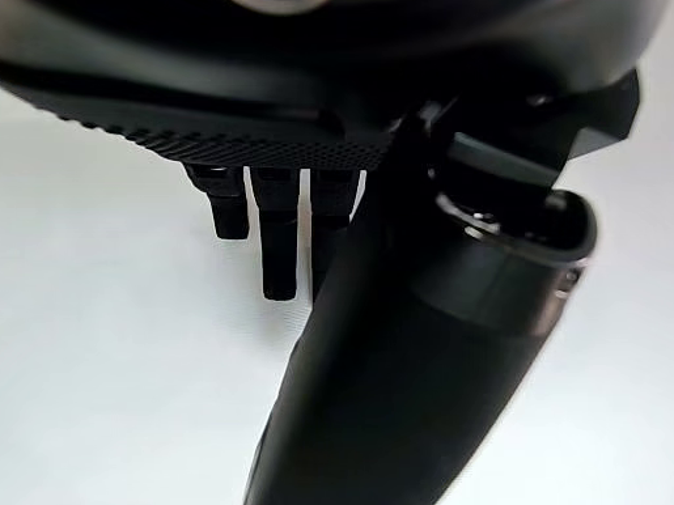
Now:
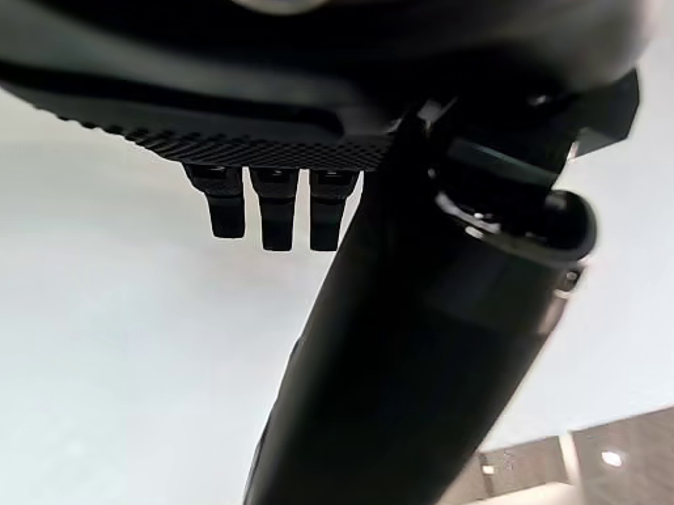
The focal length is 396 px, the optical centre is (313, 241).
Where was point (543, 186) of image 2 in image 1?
on the gripper
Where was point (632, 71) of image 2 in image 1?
on the gripper
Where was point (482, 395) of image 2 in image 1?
on the gripper
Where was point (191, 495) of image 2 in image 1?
hidden
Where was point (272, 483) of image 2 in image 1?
on the gripper
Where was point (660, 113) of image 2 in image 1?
out of view
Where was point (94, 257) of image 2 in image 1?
hidden
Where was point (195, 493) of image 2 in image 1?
hidden
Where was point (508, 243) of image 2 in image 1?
on the gripper
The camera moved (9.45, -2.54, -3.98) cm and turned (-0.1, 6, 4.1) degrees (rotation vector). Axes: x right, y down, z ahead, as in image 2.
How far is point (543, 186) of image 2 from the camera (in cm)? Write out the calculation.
Match in image 1: it moves with the camera, so can't triangulate
Estimated depth ≈ 6.1 cm
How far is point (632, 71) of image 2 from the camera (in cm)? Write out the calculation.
Match in image 1: it moves with the camera, so can't triangulate
Estimated depth ≈ 7.0 cm
